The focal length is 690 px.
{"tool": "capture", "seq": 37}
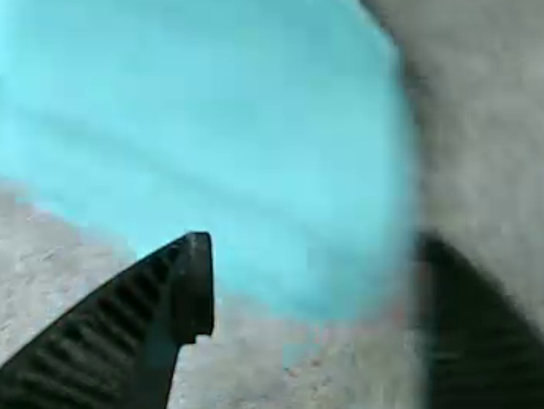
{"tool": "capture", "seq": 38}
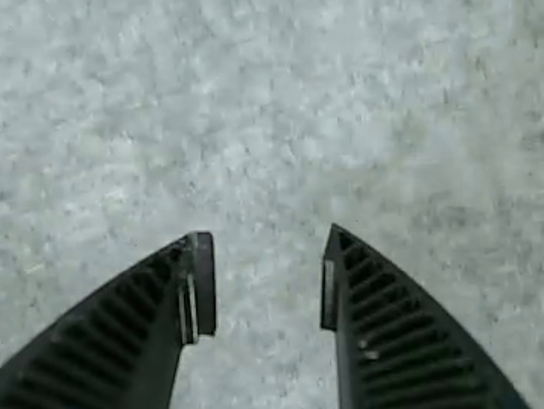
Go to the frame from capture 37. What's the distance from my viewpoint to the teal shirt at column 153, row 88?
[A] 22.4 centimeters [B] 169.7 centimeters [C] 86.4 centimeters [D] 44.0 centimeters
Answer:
[A] 22.4 centimeters
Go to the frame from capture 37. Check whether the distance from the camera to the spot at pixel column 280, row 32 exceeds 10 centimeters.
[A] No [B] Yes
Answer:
[B] Yes
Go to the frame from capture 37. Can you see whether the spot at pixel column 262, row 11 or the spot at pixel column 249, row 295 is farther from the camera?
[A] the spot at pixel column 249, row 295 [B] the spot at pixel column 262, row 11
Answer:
[A] the spot at pixel column 249, row 295
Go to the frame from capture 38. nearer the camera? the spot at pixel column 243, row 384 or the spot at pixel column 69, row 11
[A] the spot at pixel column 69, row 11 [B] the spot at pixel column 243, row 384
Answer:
[A] the spot at pixel column 69, row 11
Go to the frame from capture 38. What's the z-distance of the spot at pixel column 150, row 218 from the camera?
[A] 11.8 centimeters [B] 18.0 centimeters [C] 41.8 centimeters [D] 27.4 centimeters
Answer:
[B] 18.0 centimeters
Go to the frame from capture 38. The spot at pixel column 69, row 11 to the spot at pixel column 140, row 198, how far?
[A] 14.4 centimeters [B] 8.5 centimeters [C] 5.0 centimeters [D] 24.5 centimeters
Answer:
[C] 5.0 centimeters
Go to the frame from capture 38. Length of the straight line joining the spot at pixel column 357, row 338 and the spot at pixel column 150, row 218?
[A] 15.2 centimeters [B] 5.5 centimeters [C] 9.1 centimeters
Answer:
[C] 9.1 centimeters
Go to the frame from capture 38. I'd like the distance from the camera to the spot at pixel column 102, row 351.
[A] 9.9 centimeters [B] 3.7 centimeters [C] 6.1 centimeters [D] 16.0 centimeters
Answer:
[A] 9.9 centimeters
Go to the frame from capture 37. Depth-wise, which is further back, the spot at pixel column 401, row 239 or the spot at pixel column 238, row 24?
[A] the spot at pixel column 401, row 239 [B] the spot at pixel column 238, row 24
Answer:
[A] the spot at pixel column 401, row 239
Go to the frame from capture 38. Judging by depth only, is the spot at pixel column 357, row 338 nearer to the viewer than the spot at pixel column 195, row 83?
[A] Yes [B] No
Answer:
[A] Yes
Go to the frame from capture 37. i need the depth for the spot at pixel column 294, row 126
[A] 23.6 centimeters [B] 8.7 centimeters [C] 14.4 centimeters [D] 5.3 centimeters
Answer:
[A] 23.6 centimeters
